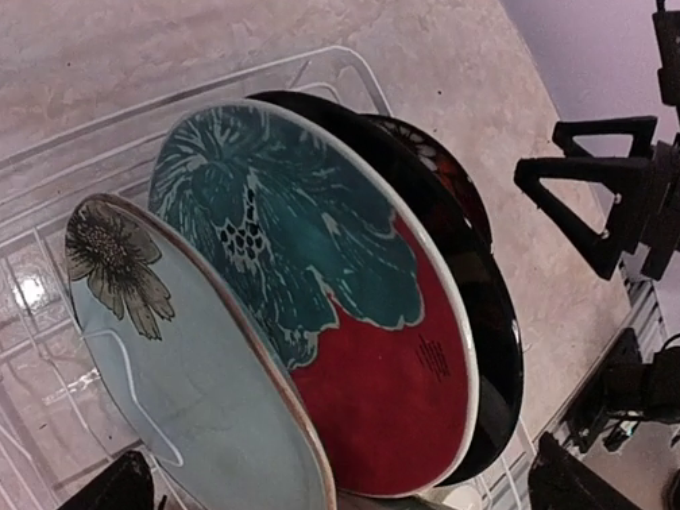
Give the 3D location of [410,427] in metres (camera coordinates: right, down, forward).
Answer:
(0.032, 0.077, 0.204)

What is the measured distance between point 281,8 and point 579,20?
0.438m

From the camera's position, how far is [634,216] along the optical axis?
0.215 meters

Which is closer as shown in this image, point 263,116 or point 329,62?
point 263,116

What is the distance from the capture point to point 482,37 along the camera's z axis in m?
0.530

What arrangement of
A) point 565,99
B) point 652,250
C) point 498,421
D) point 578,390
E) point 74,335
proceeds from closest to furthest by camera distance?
point 498,421, point 652,250, point 74,335, point 578,390, point 565,99

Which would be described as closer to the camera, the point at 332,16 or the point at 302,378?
the point at 302,378

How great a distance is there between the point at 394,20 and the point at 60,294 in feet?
1.339

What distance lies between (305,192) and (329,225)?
0.056 feet

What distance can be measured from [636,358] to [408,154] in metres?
0.625

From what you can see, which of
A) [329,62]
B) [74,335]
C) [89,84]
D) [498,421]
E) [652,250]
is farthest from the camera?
[329,62]

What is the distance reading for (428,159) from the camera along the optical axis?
0.253 metres

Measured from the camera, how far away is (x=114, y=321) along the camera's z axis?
0.831 feet

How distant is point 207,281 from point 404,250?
2.63 inches

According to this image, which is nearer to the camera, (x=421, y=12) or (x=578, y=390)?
(x=421, y=12)

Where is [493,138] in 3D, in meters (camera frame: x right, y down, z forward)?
(0.172, -0.130, 0.506)

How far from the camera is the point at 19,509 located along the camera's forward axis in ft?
0.790

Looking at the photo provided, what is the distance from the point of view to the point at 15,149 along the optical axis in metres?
0.274

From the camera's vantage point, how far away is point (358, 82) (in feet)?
1.390

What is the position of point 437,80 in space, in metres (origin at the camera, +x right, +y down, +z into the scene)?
(0.104, -0.184, 0.476)

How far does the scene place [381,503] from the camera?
22.8 cm

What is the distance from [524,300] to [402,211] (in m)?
0.395

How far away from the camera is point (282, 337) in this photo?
253 millimetres
